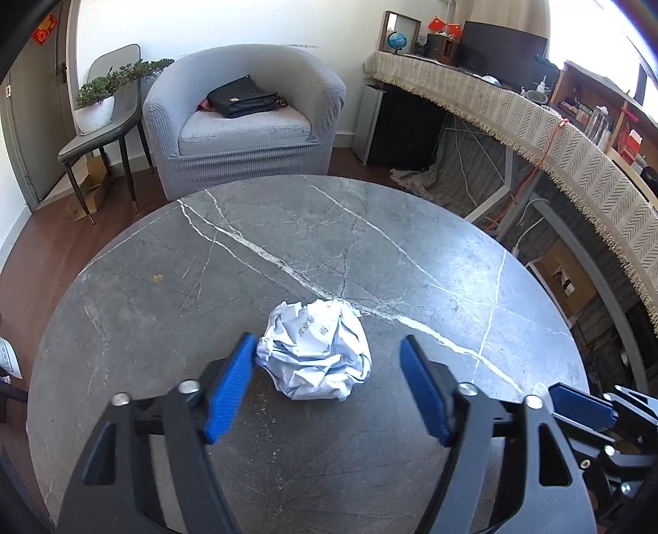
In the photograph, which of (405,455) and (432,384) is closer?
(432,384)

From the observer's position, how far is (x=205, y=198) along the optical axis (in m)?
0.211

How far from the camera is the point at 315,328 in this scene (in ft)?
0.361

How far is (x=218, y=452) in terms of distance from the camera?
93 mm

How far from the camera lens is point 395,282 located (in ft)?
0.583

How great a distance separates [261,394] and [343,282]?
0.297 feet

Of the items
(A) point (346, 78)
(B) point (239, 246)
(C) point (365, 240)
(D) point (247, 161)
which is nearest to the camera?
(B) point (239, 246)

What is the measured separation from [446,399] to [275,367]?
0.234 feet

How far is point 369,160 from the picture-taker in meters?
1.357

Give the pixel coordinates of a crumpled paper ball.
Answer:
(314, 349)

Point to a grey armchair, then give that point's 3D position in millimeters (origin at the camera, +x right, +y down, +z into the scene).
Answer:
(246, 119), at (-295, -562, 775)

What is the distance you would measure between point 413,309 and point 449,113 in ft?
5.087

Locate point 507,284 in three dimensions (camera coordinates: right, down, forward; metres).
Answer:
(0.171, 0.011, 0.194)

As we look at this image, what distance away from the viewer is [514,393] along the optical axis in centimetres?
12.7

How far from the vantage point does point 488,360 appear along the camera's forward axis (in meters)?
0.144

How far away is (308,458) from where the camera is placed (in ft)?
0.326

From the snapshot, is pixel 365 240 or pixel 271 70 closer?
pixel 365 240

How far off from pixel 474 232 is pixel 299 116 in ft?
2.846

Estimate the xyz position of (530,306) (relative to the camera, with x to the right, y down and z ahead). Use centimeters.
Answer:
(19.3, 3.3, 18.1)

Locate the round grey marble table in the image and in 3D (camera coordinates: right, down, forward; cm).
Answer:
(287, 229), at (-3.1, -3.4, 19.7)
